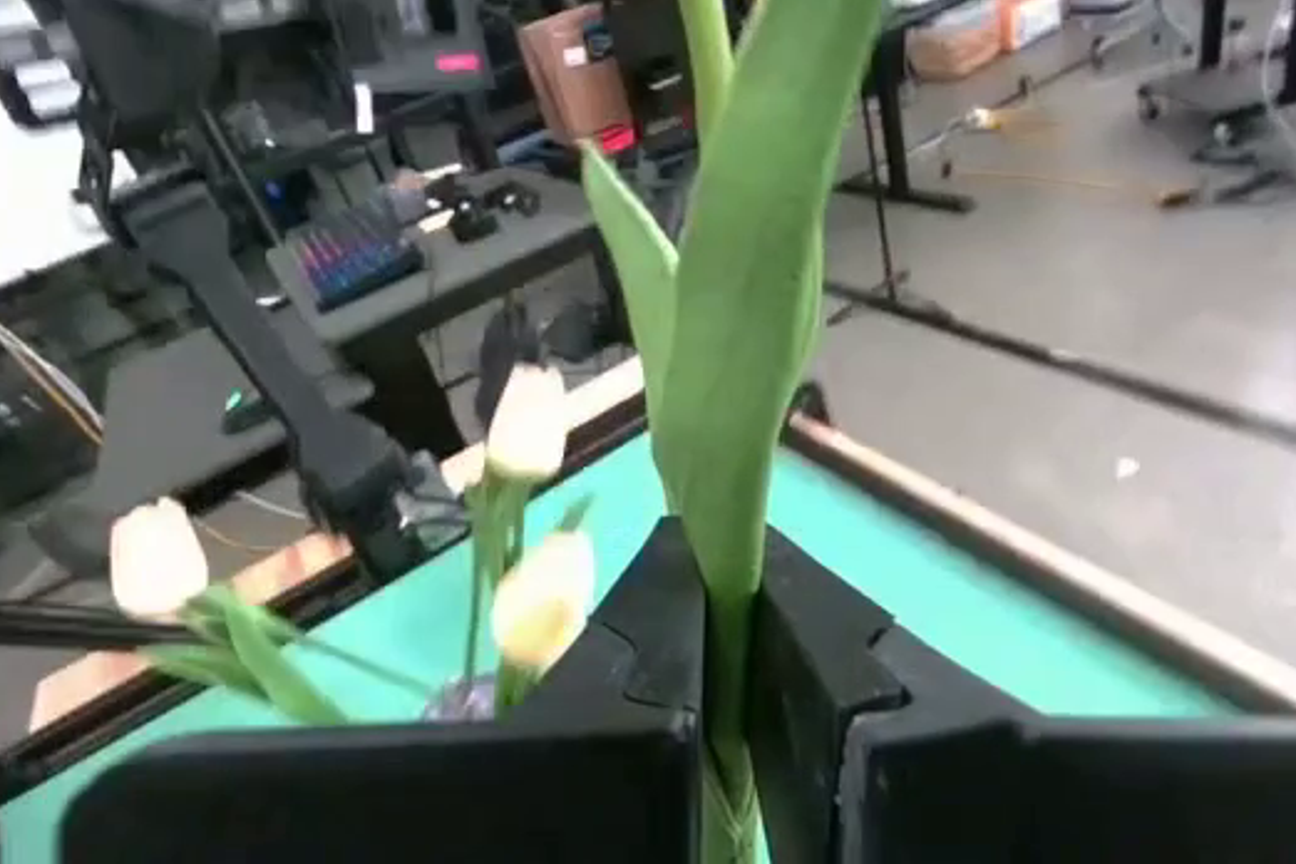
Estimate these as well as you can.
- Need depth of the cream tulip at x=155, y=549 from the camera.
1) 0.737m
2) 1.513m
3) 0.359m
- 3
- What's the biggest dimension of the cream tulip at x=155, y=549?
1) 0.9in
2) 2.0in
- 2
